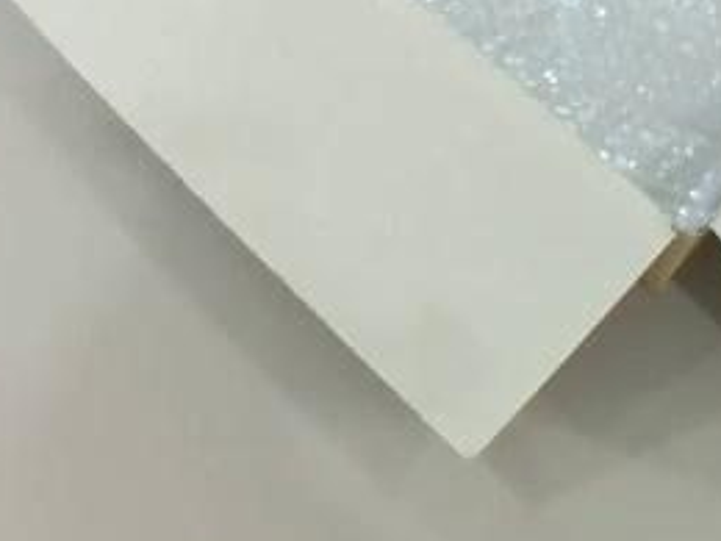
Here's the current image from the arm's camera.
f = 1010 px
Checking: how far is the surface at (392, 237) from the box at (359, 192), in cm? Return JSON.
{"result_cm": 2.3}
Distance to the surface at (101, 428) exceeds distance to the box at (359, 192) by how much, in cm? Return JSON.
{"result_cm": 7.0}
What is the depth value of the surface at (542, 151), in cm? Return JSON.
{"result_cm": 36.9}
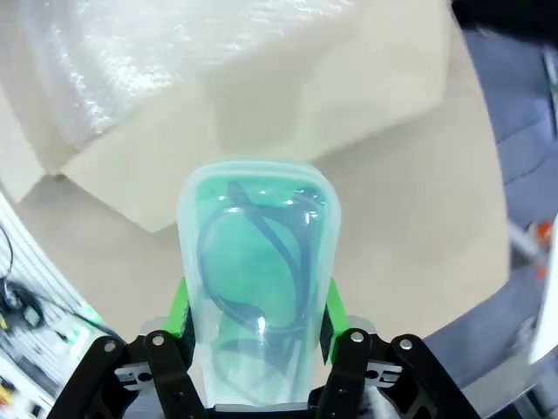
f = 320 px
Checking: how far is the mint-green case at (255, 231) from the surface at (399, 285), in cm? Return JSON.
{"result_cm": 36.1}
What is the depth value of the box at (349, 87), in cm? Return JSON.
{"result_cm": 23.6}
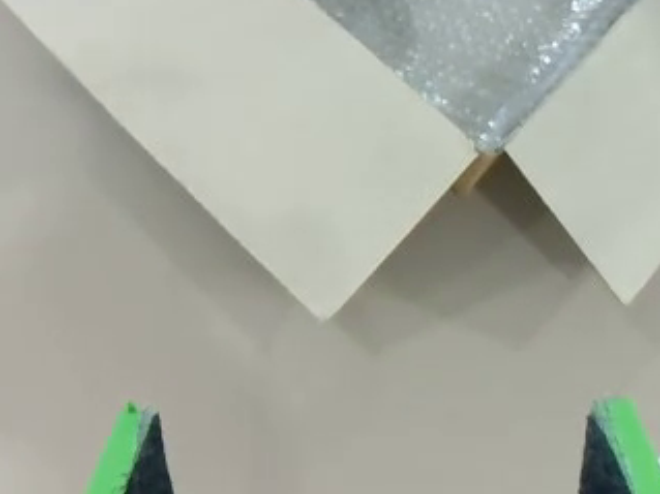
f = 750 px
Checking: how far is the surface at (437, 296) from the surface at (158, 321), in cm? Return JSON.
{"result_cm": 17.4}
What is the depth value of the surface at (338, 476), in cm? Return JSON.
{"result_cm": 44.3}
